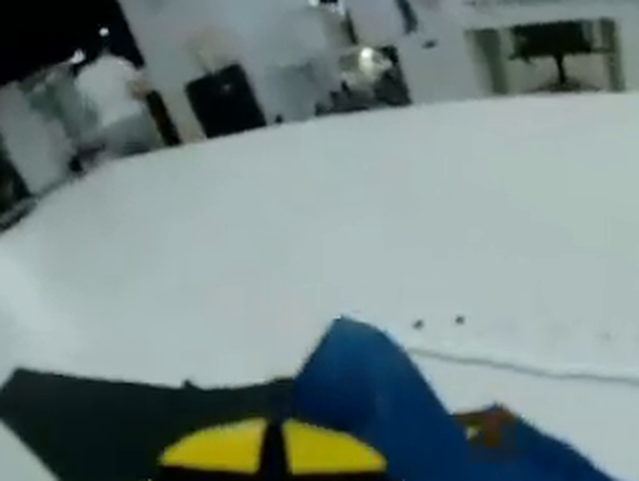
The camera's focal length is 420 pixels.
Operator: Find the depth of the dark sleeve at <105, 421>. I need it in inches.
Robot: 13.3 inches
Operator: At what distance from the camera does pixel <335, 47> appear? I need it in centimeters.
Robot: 233.8 centimeters
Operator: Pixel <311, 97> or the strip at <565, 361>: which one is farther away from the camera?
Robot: Pixel <311, 97>
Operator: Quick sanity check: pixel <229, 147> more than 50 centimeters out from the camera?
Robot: Yes
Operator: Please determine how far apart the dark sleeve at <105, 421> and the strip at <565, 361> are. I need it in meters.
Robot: 0.399 meters
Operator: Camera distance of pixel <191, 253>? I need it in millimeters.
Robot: 601 millimeters
